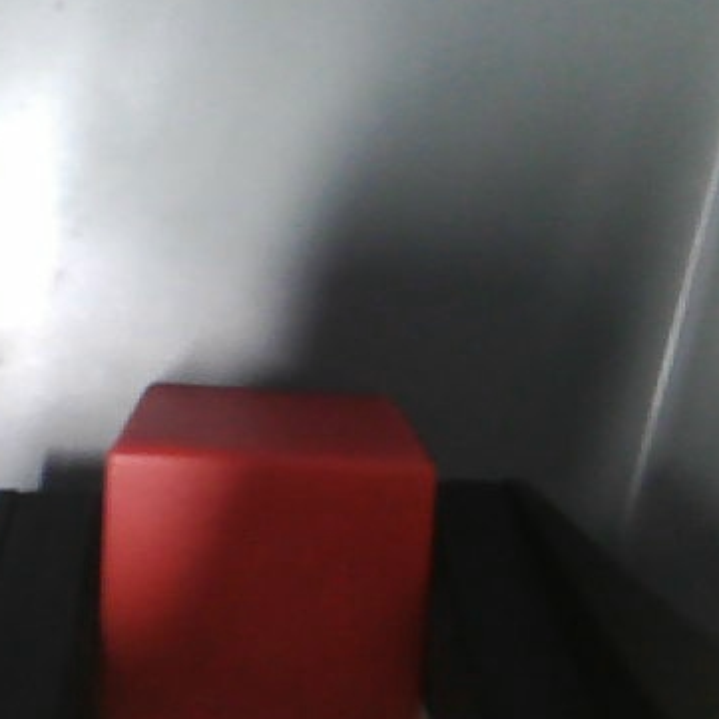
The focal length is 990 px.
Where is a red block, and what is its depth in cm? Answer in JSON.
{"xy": [265, 566], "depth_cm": 10.6}
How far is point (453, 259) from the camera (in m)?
0.139
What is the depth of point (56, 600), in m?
0.098
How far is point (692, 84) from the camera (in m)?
0.138
